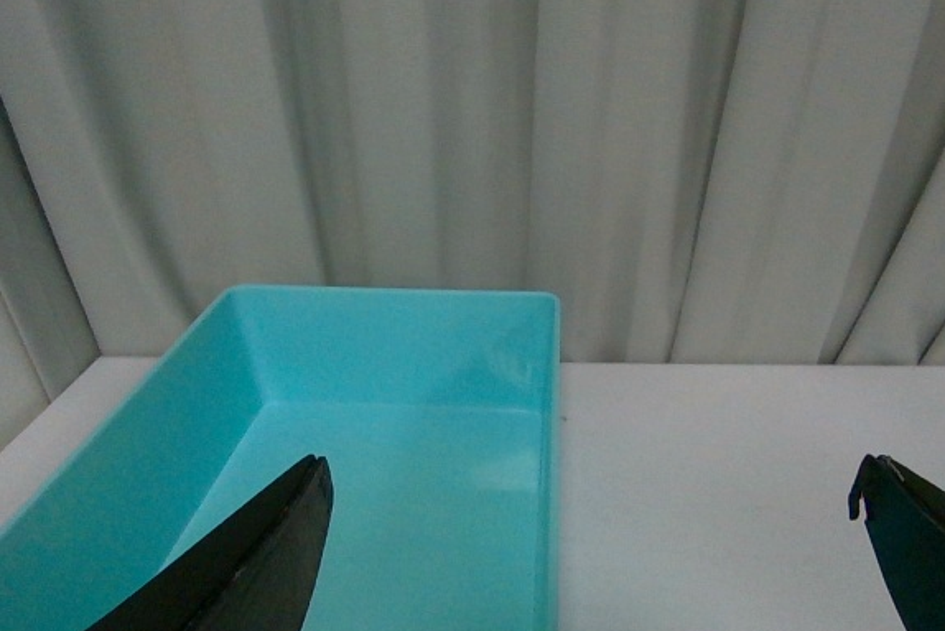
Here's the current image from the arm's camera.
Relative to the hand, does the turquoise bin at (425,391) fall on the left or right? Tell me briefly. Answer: The turquoise bin at (425,391) lies to the gripper's left.
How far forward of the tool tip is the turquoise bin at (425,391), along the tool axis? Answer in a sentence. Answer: Along the tool axis, the turquoise bin at (425,391) sits beyond the tool tip by 337 mm.
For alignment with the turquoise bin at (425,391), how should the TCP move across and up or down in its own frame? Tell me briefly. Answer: Go 86 mm left and 231 mm down.
